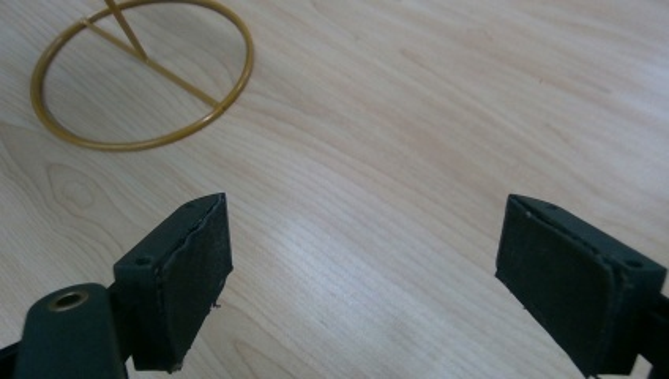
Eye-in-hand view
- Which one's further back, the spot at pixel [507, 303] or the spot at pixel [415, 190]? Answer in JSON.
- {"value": "spot at pixel [415, 190]"}
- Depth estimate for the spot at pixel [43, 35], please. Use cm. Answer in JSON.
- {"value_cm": 26.8}
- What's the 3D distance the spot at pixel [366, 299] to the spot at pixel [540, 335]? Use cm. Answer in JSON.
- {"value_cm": 8.8}
